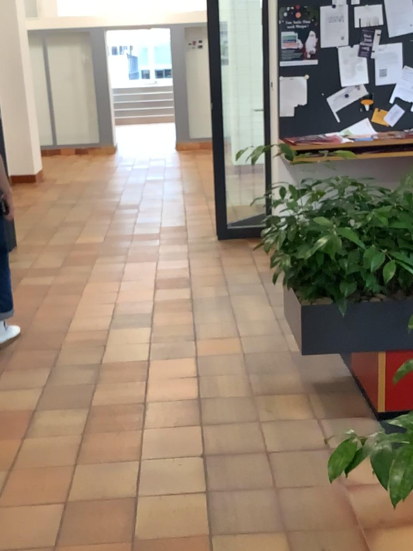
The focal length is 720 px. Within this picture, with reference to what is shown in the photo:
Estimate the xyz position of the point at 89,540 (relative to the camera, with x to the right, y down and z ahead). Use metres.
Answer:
(-0.38, 0.86, 2.39)

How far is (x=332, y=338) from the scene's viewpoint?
3.00 m

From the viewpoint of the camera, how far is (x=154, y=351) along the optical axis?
3907 mm

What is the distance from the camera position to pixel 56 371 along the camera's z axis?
371 centimetres

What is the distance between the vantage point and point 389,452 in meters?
1.19

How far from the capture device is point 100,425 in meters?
3.13

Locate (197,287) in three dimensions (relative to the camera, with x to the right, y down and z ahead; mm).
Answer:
(-60, 81, 4934)

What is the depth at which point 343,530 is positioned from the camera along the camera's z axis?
2390 mm

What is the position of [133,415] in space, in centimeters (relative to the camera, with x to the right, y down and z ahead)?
(-32, 62, 321)

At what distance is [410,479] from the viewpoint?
115cm

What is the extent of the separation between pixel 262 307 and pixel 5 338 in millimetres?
1548

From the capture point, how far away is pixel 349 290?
2854 mm

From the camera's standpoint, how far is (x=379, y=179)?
3240 mm

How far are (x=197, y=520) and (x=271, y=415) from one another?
2.60 feet
